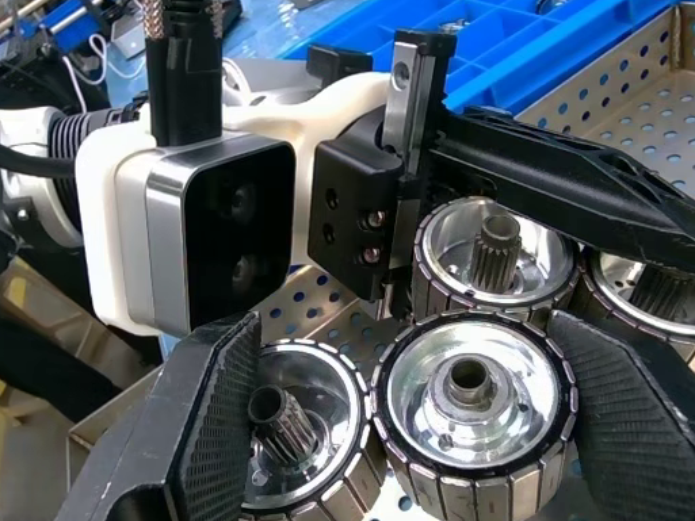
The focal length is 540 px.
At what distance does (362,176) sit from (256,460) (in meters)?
0.065

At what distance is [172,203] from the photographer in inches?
3.71

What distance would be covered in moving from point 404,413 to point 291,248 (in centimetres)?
5.3

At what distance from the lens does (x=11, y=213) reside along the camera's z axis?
219 millimetres

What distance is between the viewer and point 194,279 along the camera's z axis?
10.2cm

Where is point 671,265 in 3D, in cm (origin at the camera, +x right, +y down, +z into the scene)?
(6.3, 0.1, 10.4)

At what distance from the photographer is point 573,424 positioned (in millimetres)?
84

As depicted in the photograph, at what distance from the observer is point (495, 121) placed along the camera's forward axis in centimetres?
13.9

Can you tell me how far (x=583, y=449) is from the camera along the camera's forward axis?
91 mm

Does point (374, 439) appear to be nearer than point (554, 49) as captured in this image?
Yes

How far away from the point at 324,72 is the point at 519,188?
0.070m

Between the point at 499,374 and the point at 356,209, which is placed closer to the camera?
the point at 499,374

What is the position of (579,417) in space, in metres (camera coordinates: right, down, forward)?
(0.041, 0.028, 0.093)

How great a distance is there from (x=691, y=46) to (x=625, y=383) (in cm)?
29.5

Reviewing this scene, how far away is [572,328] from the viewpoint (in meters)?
0.097

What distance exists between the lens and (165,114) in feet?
0.331

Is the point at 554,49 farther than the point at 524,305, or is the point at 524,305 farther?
the point at 554,49
